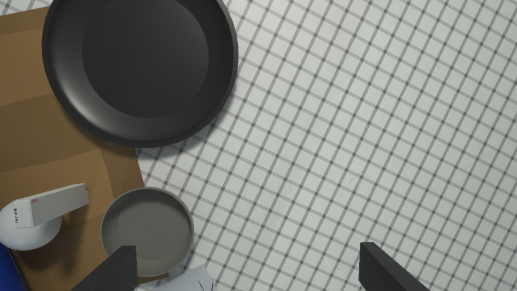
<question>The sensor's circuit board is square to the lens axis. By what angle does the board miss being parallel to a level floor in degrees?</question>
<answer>5</answer>
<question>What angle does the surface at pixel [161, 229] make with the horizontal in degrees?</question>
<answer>0</answer>
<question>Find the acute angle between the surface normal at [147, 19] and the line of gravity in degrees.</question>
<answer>0</answer>
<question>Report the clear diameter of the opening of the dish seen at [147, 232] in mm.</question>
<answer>75</answer>
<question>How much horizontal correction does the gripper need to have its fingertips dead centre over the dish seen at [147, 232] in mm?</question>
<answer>85</answer>
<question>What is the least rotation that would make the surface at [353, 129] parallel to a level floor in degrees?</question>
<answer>0</answer>
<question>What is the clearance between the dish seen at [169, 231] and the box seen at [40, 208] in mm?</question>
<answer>22</answer>
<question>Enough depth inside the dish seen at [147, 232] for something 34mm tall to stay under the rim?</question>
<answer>no</answer>
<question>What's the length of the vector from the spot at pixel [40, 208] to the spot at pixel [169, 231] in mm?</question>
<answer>99</answer>
